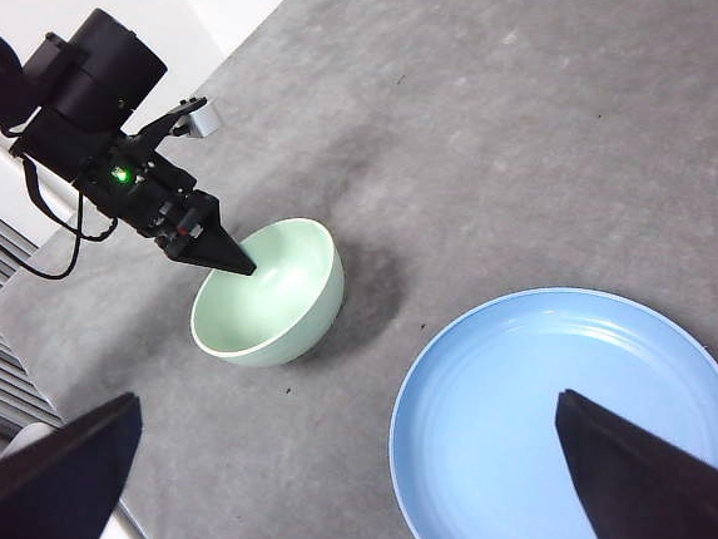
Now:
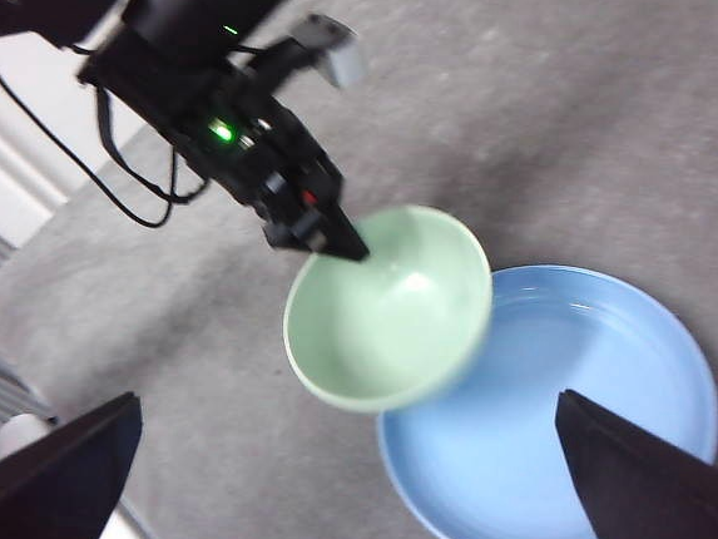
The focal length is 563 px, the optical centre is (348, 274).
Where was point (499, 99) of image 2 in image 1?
[519, 101]
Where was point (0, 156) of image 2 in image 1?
hidden
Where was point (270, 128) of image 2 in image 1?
moved
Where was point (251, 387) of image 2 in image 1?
[259, 404]
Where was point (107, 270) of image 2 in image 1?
[119, 277]
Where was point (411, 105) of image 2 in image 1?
[427, 108]
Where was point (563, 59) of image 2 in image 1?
[587, 58]
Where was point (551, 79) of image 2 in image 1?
[574, 80]
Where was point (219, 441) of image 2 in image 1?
[227, 459]
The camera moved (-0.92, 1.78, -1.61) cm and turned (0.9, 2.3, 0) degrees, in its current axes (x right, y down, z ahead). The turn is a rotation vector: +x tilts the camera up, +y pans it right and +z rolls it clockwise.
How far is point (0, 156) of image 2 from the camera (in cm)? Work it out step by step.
Match in image 1: hidden, so can't triangulate
Depth ≈ 129.6 cm
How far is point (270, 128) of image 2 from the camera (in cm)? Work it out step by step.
Match in image 1: it moved, so can't triangulate
Depth ≈ 32.6 cm
